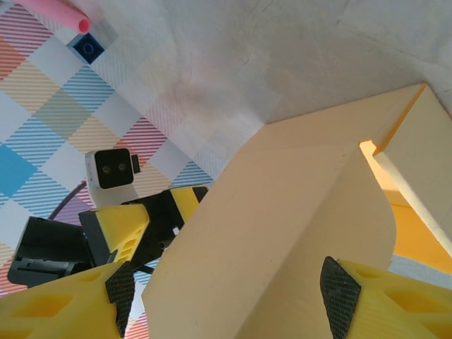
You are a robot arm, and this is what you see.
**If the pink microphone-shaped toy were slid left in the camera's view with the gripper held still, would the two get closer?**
no

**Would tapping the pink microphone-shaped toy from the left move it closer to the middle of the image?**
yes

